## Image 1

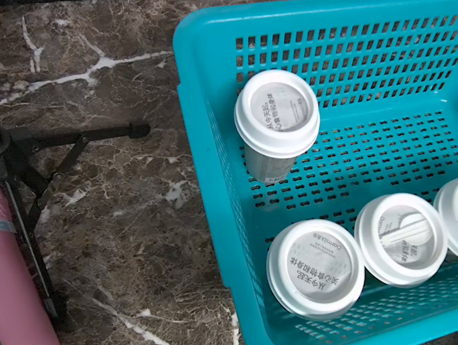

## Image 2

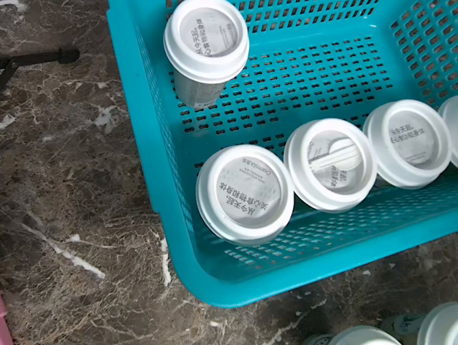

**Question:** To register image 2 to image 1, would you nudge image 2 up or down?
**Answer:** down

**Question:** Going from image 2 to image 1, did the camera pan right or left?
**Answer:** left

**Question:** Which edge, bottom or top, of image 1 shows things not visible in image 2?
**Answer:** top

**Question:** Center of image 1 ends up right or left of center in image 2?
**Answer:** left

